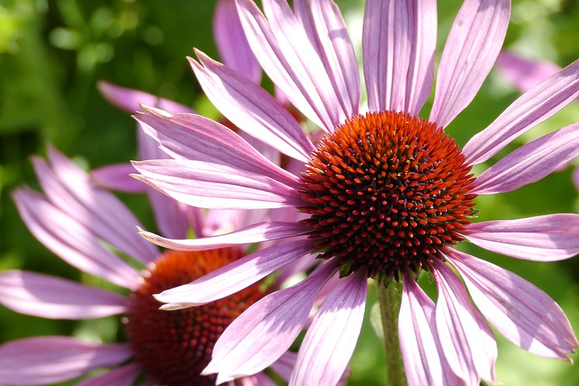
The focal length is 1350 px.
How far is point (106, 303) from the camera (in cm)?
29.9
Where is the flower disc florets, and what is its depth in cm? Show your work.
Pixel: (387, 193)
Opposite edges: (302, 210), (470, 171)
Span in the image = sqrt((470 - 302)**2 + (210 - 171)**2) = 172 px
Actual span ~ 3.4 cm
Distance from the camera = focal length * actual span / span in the image = 1350 * 3.4 / 172 = 26.7 cm
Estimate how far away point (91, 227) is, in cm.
30.0
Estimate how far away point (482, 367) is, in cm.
23.1
